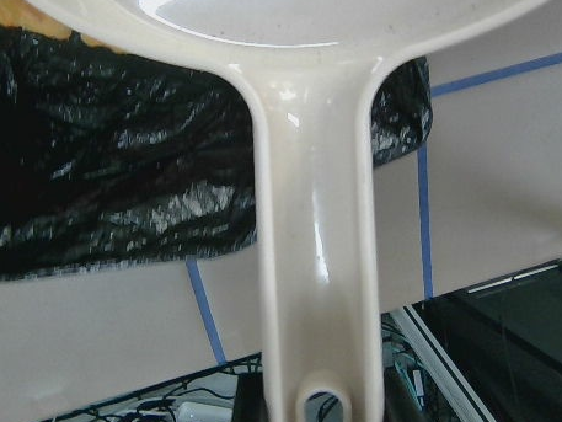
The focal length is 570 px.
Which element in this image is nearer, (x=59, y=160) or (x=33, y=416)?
(x=59, y=160)

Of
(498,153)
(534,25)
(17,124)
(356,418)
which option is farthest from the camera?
(498,153)

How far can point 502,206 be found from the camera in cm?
56.6

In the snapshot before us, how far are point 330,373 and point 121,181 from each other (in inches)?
10.35

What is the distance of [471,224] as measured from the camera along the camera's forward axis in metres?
0.56

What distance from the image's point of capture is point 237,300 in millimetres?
525

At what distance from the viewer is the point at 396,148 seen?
0.41 metres

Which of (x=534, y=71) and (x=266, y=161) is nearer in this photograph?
(x=266, y=161)

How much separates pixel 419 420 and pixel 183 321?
0.42 meters

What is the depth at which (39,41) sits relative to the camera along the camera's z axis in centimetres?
35.1

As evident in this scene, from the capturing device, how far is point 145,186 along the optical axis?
1.228 ft

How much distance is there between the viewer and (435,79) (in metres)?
0.49

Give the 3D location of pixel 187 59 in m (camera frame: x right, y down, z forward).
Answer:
(-0.025, -0.041, 0.153)

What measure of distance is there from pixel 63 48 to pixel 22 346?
271 mm

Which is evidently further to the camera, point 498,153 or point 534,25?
point 498,153

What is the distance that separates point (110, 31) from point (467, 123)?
426mm

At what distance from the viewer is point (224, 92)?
37.2 centimetres

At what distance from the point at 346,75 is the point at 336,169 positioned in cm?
2.6

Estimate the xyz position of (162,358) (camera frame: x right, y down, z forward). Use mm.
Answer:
(-109, 136, 529)

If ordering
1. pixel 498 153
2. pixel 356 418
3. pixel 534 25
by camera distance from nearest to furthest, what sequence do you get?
pixel 356 418
pixel 534 25
pixel 498 153

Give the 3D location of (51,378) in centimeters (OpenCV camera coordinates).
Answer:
(-20.5, 14.9, 51.0)

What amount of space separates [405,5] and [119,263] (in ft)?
0.87

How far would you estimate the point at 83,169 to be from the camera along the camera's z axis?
0.37 metres
